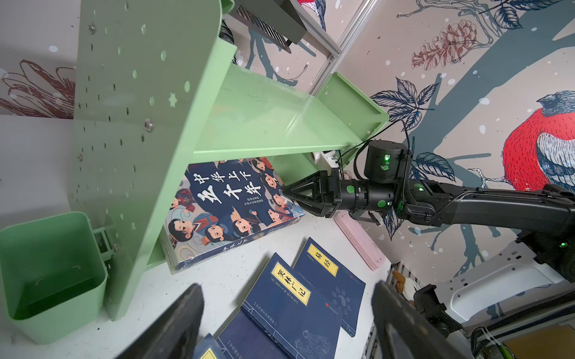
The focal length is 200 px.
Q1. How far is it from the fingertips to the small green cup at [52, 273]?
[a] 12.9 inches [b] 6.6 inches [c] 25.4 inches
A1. a

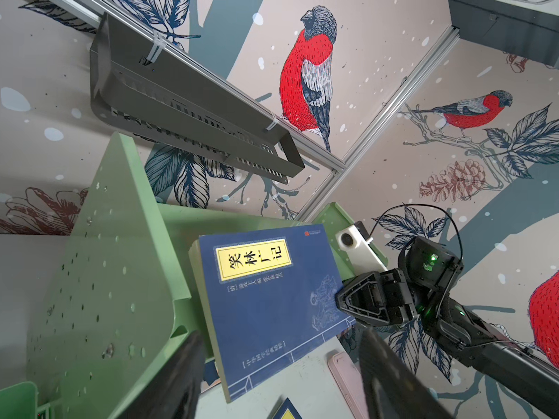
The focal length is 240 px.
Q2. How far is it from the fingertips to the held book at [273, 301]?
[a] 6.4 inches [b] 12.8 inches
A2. a

